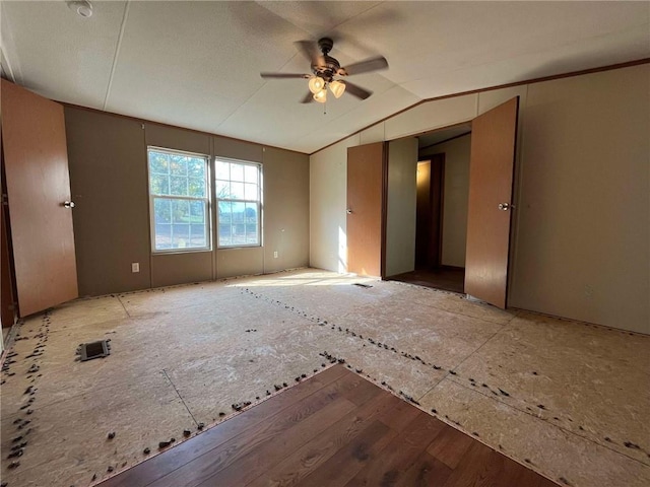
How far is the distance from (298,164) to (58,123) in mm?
3423

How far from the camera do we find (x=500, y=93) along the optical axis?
10.2 ft

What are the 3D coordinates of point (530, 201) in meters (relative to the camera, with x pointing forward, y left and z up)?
(2.97, -2.23, 0.46)

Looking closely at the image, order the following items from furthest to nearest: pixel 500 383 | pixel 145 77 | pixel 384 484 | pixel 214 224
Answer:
pixel 214 224 > pixel 145 77 > pixel 500 383 > pixel 384 484

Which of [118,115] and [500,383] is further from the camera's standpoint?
[118,115]

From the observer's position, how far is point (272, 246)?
5191mm

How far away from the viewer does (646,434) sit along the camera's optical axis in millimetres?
1295

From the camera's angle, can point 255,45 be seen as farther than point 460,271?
No

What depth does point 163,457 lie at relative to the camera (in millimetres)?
1166

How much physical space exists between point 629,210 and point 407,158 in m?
2.91

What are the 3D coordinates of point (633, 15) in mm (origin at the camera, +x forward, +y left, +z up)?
(1893, -2134, 1579)

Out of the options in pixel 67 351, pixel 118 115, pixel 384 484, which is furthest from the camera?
pixel 118 115

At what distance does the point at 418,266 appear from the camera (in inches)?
221

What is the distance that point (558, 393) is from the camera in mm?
1599

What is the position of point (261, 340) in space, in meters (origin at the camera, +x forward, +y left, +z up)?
(2.27, 0.53, -0.80)

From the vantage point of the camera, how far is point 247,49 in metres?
2.39

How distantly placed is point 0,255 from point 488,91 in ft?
17.2

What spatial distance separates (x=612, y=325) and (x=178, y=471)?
3622mm

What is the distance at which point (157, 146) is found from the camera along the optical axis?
3.85 m

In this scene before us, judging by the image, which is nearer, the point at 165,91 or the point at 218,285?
the point at 165,91

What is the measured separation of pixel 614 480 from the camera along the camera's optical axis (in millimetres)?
1072

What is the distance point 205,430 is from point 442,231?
5.36 metres

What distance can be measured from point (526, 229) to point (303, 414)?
3.00 m
